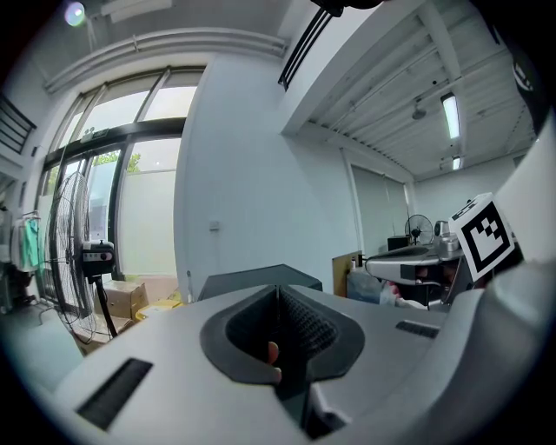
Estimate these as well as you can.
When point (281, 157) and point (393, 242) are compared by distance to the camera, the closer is point (281, 157).
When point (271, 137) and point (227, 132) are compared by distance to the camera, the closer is point (227, 132).
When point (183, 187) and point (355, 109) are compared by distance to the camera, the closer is point (183, 187).
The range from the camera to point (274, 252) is 142 centimeters.
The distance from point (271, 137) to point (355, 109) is 133 centimeters.
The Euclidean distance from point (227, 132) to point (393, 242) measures 348 centimeters.
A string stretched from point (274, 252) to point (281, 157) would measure 118 centimeters.
